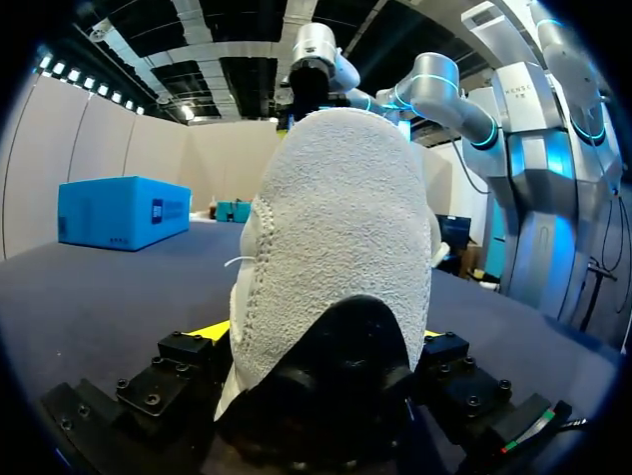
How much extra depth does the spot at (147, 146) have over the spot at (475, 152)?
120.6 cm
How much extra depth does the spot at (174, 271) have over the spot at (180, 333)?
17.3 cm
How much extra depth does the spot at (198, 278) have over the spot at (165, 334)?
12.2 cm
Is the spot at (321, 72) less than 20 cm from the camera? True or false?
false
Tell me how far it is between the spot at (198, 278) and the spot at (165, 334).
13.0 cm
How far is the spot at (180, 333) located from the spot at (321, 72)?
37.6 cm
